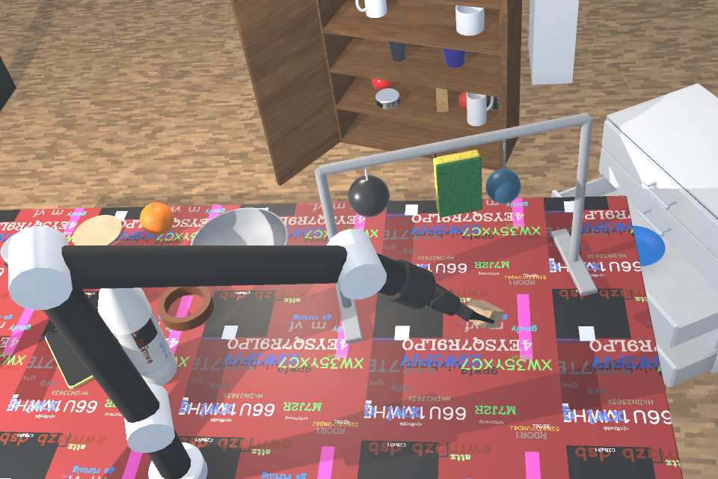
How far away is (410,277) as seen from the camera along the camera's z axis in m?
1.09

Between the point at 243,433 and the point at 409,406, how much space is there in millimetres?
273

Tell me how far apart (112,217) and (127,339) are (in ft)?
1.64

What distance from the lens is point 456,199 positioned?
127.4 centimetres

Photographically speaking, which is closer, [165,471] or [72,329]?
[72,329]

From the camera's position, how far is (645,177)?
6.710 feet

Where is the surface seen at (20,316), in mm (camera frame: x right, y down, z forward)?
(-654, 148, 1538)

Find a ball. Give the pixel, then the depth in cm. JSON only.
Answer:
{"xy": [369, 196], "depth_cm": 123.6}

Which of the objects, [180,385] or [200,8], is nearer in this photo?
[180,385]

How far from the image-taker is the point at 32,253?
0.87 m

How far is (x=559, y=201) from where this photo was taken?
158.0 cm

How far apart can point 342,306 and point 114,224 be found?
56.9cm

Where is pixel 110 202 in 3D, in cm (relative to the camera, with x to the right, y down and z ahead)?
(-90.2, -13.4, 288.7)

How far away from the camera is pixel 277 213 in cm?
165.6

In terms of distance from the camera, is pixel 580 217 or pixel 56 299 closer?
pixel 56 299

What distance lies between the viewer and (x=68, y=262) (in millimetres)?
889

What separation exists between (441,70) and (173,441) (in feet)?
5.93

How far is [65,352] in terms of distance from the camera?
4.751ft
